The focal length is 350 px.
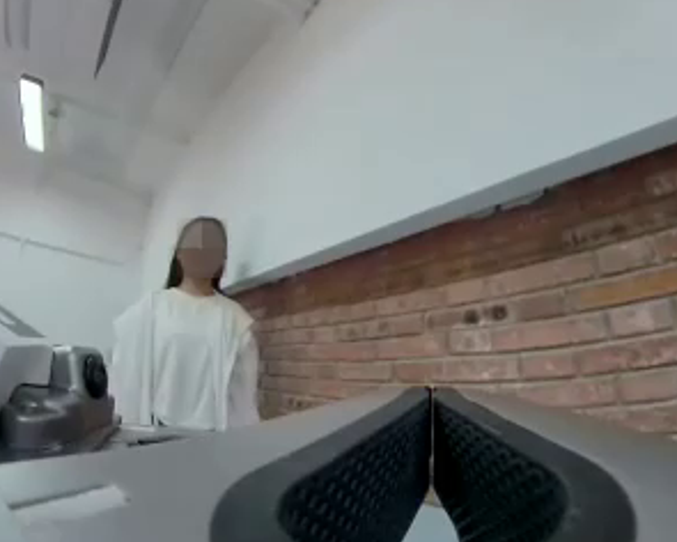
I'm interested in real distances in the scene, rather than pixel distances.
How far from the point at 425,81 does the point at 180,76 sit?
2456 mm

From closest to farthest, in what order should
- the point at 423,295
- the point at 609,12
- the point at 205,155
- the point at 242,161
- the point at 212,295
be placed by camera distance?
the point at 609,12
the point at 423,295
the point at 212,295
the point at 242,161
the point at 205,155

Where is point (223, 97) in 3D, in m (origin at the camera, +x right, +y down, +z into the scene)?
(-0.931, -1.275, 2.481)

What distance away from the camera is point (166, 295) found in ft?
3.946

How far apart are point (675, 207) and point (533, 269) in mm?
296

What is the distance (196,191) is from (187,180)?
1.591ft

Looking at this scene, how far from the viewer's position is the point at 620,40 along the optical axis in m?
0.373

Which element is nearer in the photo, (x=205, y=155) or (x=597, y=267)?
(x=597, y=267)

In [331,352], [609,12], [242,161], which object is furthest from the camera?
[242,161]

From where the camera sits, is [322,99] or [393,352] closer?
[393,352]

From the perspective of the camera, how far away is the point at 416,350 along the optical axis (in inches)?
33.21

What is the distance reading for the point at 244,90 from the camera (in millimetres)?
2048

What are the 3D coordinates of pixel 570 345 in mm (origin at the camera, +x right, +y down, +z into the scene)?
(410, 153, 541)

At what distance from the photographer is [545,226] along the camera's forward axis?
1.981ft

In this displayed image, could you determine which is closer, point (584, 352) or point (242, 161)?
point (584, 352)

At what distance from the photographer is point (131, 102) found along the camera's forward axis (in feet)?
9.111

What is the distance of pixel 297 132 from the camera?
128.0 cm

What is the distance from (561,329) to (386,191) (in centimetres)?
49.8

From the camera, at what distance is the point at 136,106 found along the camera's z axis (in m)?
2.833

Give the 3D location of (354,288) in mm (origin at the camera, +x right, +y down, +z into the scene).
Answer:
(47, 53, 1072)

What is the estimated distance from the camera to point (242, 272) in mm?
1464

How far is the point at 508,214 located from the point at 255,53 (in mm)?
2184

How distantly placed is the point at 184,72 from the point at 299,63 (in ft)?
4.901
